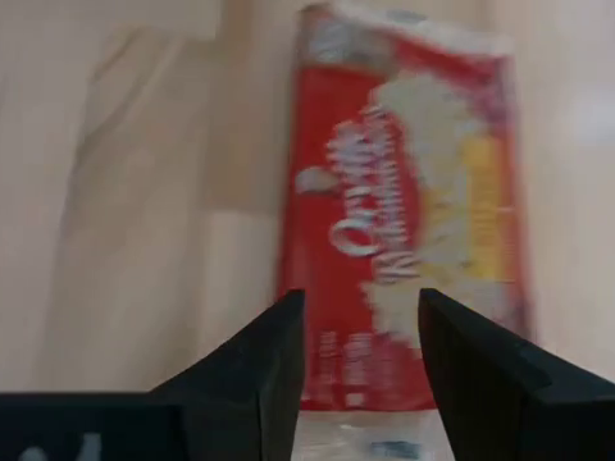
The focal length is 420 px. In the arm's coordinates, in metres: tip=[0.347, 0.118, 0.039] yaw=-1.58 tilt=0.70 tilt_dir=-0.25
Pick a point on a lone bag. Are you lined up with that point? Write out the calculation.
Lone bag: at (401, 218)
Where the gripper would land if lowered vertically: (338, 318)
Gap right in the image ≈ 0.024 m
Gap up in the image ≈ 0.038 m
Image right, in the arm's axes = (cos(yaw), sin(yaw)) = (cos(-1.58), sin(-1.58)) = (-0.009, -1.000)
Image up, in the arm's axes = (-sin(yaw), cos(yaw)) = (1.000, -0.009)
Move = gap right × image right + gap up × image up = 0.024 × (-0.009, -1.000) + 0.038 × (1.000, -0.009) = (0.038, -0.024) m
New position = tip + move = (0.347, 0.118) + (0.038, -0.024) = (0.385, 0.094) m
Distance to move = √(0.038² + (-0.024)²) = 0.045 m
Lined up (within 0.02 m)? 0.045 ≥ 0.02, so no
